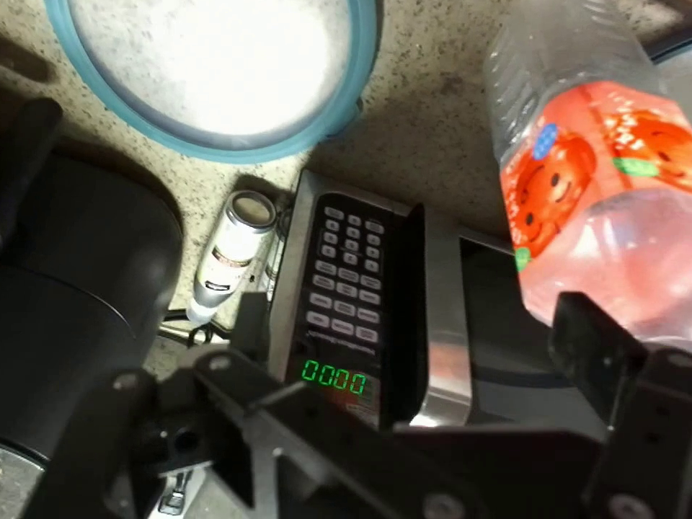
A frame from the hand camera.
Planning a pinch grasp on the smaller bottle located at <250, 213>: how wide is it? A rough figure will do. The span of the smaller bottle located at <250, 213> from edge to edge is 2 inches.
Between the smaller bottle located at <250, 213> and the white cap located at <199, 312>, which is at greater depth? Of the two, the smaller bottle located at <250, 213> and the white cap located at <199, 312>, the farther is the white cap.
